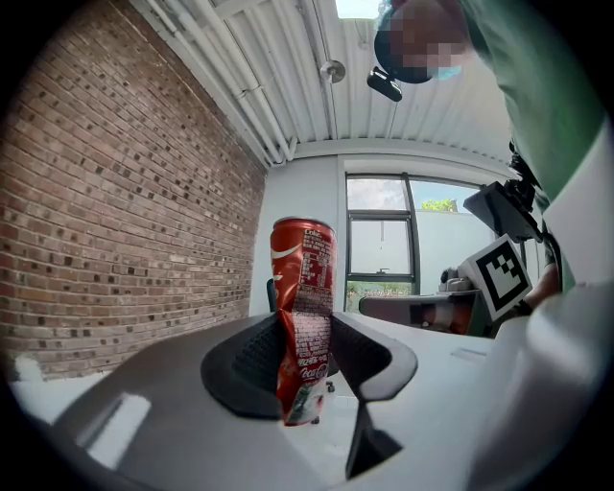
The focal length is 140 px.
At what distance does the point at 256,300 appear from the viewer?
165.8 cm

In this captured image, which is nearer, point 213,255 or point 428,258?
point 213,255

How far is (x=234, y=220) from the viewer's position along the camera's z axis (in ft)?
4.606

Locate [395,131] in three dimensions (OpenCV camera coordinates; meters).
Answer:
(1.179, -1.465, 1.429)

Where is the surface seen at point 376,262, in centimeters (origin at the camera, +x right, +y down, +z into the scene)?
(89.1, 23.3, 170.1)

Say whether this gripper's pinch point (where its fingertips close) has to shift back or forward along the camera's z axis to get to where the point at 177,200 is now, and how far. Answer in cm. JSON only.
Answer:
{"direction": "forward", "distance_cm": 68.4}

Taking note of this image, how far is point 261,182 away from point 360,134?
149.9cm

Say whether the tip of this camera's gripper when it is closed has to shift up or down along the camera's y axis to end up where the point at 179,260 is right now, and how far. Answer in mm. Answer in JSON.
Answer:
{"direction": "down", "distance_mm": 65}

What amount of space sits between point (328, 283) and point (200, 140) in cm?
144.9

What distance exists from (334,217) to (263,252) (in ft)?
3.162

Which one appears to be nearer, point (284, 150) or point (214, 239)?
point (214, 239)

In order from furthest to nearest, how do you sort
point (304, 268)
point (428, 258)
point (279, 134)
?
point (428, 258), point (279, 134), point (304, 268)

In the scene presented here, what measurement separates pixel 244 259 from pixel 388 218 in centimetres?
186.7

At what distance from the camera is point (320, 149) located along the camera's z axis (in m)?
1.748

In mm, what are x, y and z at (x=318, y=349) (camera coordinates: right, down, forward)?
(8, 70, 83)

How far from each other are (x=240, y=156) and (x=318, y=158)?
1.047 m

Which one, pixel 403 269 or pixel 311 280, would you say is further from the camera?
pixel 403 269

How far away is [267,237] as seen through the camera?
1794 mm

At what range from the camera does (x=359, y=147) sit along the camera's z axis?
1626 mm

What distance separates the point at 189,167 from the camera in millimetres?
839

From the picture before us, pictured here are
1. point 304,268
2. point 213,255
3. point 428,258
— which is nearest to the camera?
point 304,268

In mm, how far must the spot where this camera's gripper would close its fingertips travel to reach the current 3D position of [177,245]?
1140

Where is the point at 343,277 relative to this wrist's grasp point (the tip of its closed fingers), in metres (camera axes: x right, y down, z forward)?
(0.398, 0.306, 1.369)

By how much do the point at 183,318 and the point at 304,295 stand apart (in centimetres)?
127.2

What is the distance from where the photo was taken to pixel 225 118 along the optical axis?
107.1 centimetres

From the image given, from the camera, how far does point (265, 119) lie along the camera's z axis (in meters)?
1.226

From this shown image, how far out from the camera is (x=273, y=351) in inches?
2.95
